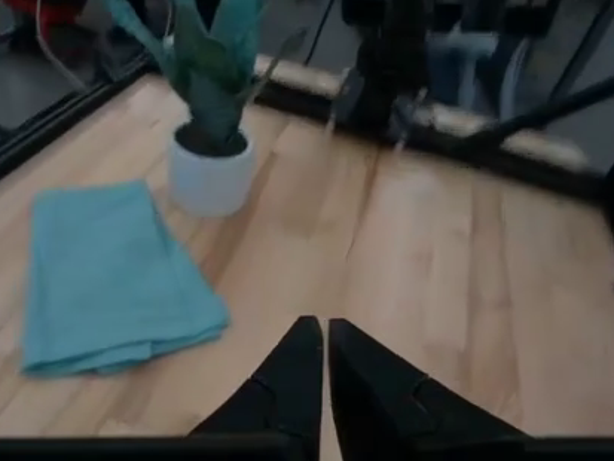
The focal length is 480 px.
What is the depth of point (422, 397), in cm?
6.9
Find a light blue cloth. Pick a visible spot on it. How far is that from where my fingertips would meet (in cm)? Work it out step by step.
Where the fingertips would meet: pixel (325, 344), depth ≈ 11.0 cm
Light blue cloth: pixel (124, 305), depth ≈ 42.0 cm
Ahead = object depth − fingertip depth = 42.0 − 11.0 = 31.0 cm
Right of the fingertips ≈ -14.7 cm
Down from the fingertips ≈ 2.1 cm
Distance = √(ahead² + right² + down²) = √(31.0² + (-14.7)² + 2.1²) = 34.4 cm
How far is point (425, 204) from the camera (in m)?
0.63
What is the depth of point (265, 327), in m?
0.44
